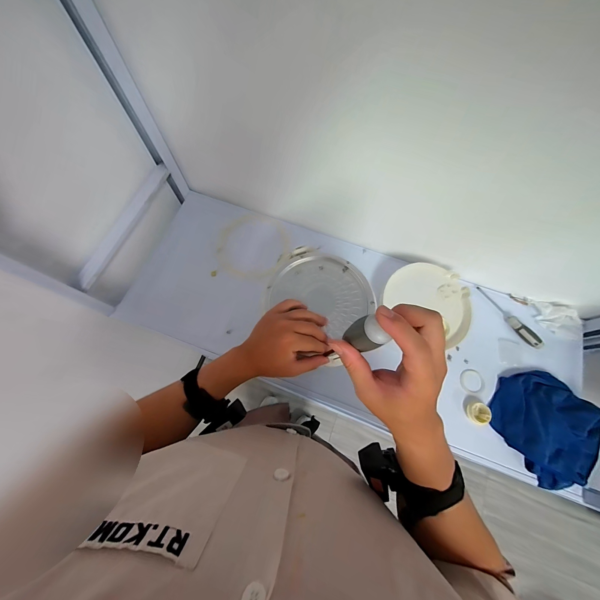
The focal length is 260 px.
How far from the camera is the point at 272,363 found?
378 mm

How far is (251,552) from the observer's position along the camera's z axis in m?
0.188

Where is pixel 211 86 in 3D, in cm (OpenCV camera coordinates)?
(-18.6, -44.8, 55.5)

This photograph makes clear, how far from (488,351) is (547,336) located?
0.513 feet

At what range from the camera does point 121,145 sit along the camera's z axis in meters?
0.574

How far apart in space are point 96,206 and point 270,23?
0.516m

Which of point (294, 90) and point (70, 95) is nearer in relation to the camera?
point (70, 95)

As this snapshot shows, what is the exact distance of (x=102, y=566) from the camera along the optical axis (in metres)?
0.168

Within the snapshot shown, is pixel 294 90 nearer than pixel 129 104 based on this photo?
No

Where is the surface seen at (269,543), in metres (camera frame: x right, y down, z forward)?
(-0.023, 0.181, 0.196)

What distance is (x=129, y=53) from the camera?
0.462 m

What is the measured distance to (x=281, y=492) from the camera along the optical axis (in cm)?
25.2

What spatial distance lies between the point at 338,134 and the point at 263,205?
0.896 feet

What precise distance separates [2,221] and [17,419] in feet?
0.988

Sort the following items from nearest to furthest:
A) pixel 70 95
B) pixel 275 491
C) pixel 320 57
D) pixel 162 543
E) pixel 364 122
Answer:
pixel 162 543 < pixel 275 491 < pixel 70 95 < pixel 320 57 < pixel 364 122

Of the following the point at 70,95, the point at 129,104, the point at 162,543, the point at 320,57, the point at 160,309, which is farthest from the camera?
the point at 160,309

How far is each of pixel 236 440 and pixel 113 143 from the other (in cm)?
63.8

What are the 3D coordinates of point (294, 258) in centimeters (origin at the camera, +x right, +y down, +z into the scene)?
(-1.1, -7.5, 48.2)

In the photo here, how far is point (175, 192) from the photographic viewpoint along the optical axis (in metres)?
0.733

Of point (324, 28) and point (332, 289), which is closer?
point (332, 289)

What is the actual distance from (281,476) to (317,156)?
74.0cm

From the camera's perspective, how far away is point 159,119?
1.875ft

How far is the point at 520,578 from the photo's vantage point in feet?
4.228
